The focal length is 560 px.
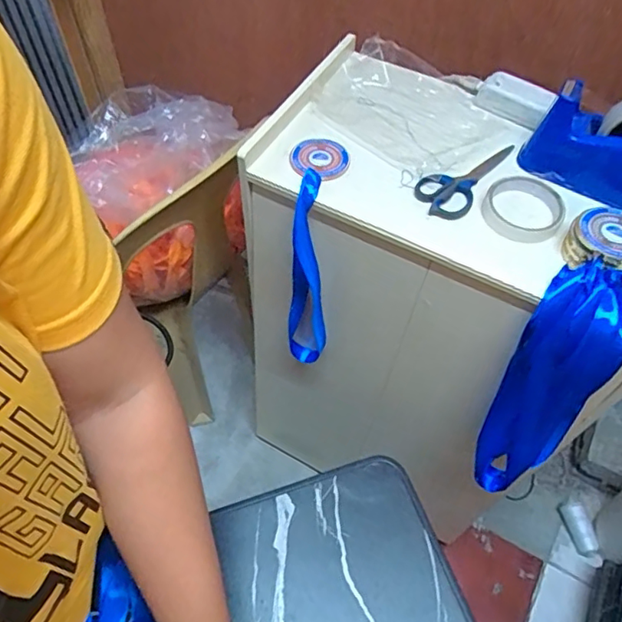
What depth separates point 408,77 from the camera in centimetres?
83.8

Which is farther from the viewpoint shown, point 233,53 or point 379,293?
point 233,53

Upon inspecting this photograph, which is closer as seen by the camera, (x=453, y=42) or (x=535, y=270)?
(x=535, y=270)

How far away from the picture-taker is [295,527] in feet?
1.927

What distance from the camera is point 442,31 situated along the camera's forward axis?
104.7 centimetres

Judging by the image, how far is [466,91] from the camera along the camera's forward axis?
810 millimetres

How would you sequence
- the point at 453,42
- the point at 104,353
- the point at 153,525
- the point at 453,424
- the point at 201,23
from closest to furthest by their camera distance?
the point at 104,353 < the point at 153,525 < the point at 453,424 < the point at 453,42 < the point at 201,23

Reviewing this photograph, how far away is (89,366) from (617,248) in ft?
1.797

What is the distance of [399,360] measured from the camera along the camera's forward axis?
878 mm

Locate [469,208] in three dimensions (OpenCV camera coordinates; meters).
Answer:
(0.190, -0.123, 0.676)

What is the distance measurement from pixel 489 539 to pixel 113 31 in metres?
1.489

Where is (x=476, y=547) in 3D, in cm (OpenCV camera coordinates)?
(37.1, 53.1, 127.2)

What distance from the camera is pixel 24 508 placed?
0.298m

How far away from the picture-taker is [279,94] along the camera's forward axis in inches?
49.63

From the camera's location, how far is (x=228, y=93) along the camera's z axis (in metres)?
1.317

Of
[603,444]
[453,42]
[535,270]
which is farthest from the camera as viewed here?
[603,444]

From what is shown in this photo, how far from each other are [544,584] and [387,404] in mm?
632

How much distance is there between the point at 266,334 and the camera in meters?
0.982

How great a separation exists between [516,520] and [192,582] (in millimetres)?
1101

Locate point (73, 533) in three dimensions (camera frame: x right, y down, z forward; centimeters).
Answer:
(-15.5, 14.5, 36.2)

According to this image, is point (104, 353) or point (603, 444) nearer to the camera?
point (104, 353)

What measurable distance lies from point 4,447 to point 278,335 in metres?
0.705

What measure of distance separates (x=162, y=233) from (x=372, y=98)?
37.1 cm
